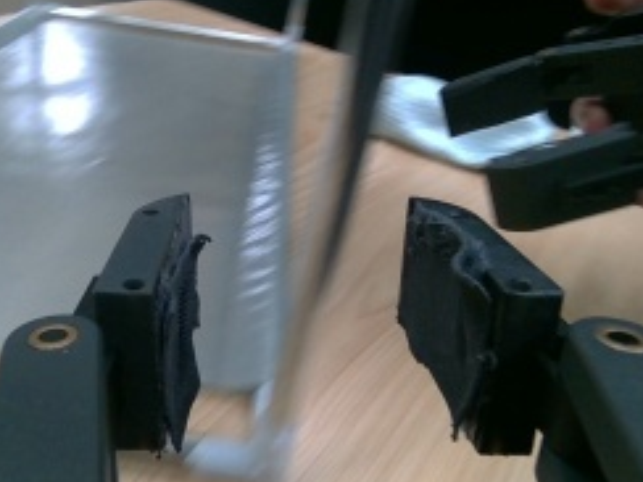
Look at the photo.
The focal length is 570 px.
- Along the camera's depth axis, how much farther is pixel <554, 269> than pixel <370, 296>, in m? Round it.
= 0.05
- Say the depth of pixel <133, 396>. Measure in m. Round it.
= 0.07
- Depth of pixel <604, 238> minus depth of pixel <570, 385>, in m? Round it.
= 0.29
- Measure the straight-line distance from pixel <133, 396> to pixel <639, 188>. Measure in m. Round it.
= 0.16
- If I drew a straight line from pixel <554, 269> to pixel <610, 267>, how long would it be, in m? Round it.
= 0.04
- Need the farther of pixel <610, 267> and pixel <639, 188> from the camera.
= pixel <610, 267>
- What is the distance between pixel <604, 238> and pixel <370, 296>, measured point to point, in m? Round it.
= 0.18
